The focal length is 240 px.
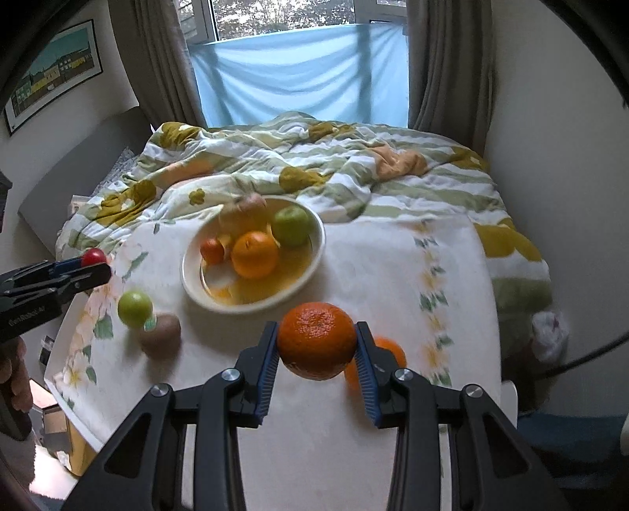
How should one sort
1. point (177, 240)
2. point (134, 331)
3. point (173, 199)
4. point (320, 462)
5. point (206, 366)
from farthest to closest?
point (173, 199) → point (177, 240) → point (134, 331) → point (206, 366) → point (320, 462)

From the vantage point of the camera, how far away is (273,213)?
0.37m

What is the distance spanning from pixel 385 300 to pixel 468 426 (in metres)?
0.23

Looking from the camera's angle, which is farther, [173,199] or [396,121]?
[396,121]

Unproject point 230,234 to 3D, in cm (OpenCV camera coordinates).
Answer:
(-11.3, -4.6, 30.9)

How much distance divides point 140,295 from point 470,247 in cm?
46.4

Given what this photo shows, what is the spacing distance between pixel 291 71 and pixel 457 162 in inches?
41.55

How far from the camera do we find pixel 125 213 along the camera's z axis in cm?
78.8

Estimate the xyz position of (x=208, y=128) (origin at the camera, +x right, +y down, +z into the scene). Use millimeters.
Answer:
(-675, -891, 1236)

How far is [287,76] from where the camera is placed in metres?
1.09

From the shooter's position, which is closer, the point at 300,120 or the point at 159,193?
the point at 159,193

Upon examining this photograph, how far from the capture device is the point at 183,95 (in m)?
1.03

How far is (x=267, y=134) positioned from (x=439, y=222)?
2.942 ft

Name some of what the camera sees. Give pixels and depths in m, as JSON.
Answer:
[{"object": "kiwi", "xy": [160, 336], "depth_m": 0.227}, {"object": "mandarin", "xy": [317, 342], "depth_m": 0.094}, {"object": "bowl", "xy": [189, 282], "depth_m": 0.277}, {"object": "green fruit", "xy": [135, 309], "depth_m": 0.247}]

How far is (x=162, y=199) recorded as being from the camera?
30.42 inches

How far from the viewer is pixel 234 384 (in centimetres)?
6.9

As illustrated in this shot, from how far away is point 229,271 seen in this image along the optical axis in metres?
0.31

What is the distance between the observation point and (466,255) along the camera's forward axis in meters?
0.29
